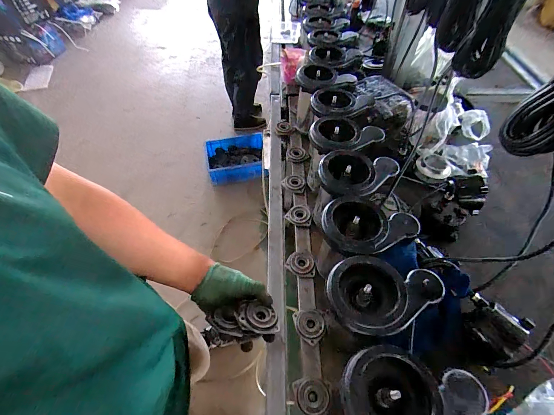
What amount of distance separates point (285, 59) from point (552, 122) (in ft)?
2.769

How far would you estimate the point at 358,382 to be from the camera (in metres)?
0.384

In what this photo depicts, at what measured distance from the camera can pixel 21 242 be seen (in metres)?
0.207

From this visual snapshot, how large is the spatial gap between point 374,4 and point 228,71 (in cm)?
111.7

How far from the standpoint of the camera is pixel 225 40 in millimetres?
1820

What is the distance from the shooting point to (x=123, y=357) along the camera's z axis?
0.948 feet

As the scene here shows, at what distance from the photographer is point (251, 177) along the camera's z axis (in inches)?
70.88

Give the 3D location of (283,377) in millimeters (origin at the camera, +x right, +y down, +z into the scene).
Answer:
(12, 312, 525)

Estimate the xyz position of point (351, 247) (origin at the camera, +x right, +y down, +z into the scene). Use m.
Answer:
(0.125, 0.069, 0.486)

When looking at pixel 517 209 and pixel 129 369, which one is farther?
pixel 517 209

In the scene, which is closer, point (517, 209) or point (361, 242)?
point (361, 242)

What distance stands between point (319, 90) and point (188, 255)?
571mm

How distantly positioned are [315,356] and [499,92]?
1.173m

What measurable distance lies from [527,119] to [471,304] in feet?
1.126

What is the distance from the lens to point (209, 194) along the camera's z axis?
1.882 metres

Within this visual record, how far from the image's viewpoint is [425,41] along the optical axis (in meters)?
0.998

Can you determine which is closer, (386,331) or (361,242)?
(386,331)

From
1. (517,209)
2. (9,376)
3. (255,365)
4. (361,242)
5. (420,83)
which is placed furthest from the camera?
(255,365)

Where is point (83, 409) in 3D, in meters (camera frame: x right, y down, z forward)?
(-0.159, 0.166, 0.236)

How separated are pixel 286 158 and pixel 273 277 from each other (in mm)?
364

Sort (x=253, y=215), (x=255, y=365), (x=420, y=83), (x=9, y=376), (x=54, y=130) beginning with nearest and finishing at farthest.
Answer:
(x=9, y=376)
(x=54, y=130)
(x=420, y=83)
(x=255, y=365)
(x=253, y=215)

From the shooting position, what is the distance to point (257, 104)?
229.5 centimetres

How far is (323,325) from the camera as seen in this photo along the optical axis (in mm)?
560
